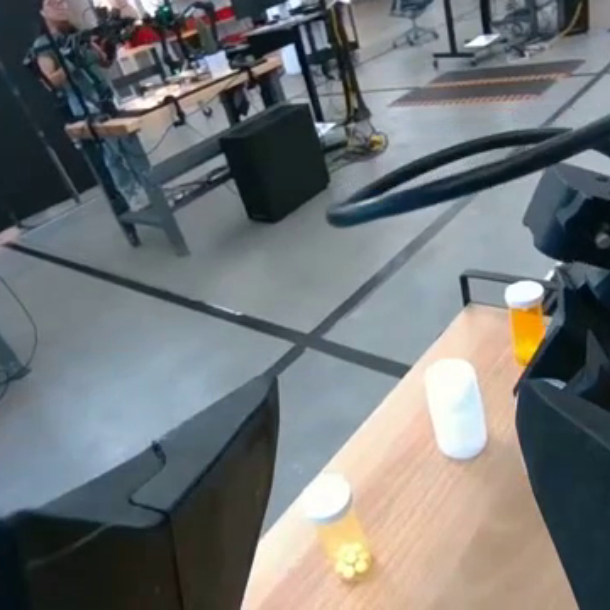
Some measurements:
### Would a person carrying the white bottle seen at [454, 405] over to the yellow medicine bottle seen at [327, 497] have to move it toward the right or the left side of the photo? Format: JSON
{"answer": "left"}

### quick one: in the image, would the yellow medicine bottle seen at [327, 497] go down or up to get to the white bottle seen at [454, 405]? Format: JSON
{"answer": "up"}

